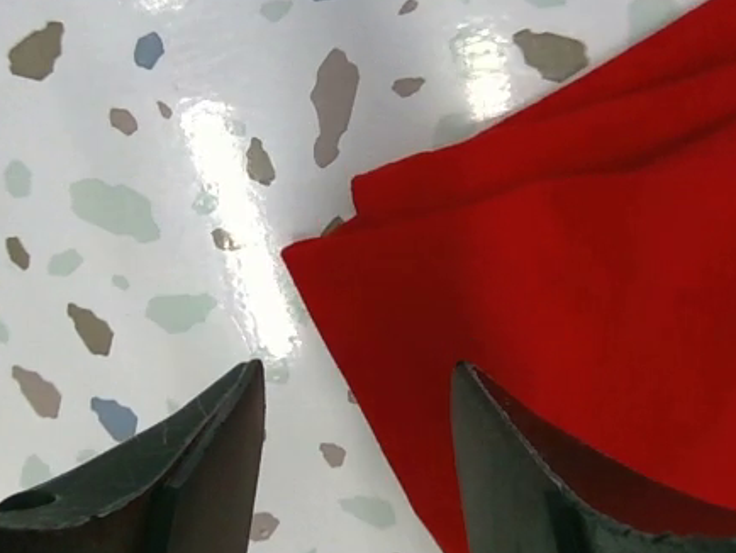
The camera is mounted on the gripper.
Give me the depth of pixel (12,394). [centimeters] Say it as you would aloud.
Twenty-two centimetres.
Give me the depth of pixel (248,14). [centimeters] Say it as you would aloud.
Eighteen centimetres.
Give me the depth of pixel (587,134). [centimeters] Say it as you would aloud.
Eighteen centimetres.
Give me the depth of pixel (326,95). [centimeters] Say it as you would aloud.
Eighteen centimetres.
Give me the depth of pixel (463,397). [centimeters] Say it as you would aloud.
Thirteen centimetres.
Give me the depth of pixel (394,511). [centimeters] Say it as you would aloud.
Twenty-three centimetres.
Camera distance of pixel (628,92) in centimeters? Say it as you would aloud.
Seventeen centimetres.
